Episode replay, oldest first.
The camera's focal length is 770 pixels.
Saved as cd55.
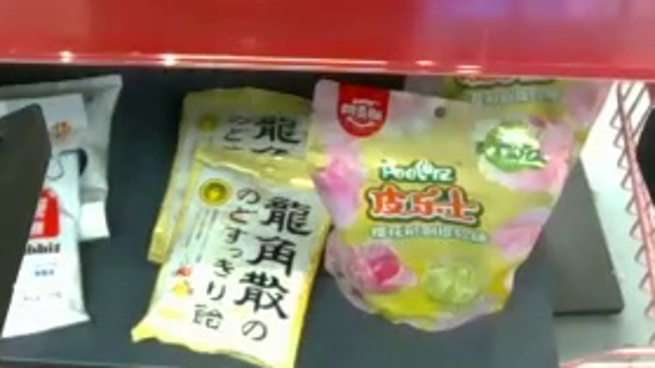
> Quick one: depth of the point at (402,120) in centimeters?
I'd estimate 52.3 centimeters.
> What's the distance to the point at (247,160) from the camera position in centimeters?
I'd estimate 69.9 centimeters.
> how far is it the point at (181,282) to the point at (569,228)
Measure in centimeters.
About 85.6 centimeters apart.
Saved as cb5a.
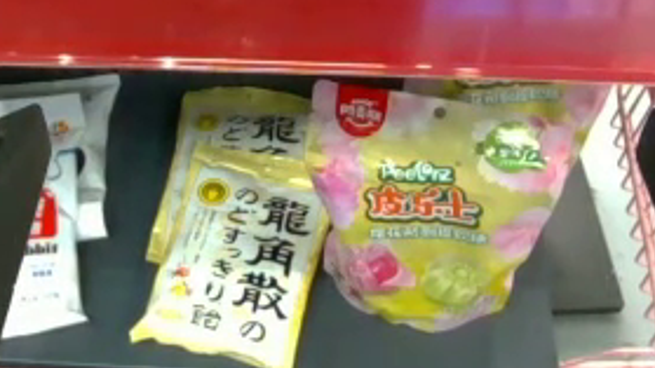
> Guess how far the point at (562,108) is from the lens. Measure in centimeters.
50.9 centimeters, roughly.
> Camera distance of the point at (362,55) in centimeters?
It's about 27.2 centimeters away.
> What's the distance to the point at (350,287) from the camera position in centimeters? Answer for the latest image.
I'd say 64.3 centimeters.
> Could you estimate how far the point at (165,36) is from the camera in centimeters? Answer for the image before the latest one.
27.2 centimeters, roughly.
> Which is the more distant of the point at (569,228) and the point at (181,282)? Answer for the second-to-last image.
The point at (569,228) is further.
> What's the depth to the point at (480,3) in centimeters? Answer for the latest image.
The camera is 26.2 centimeters from the point at (480,3).
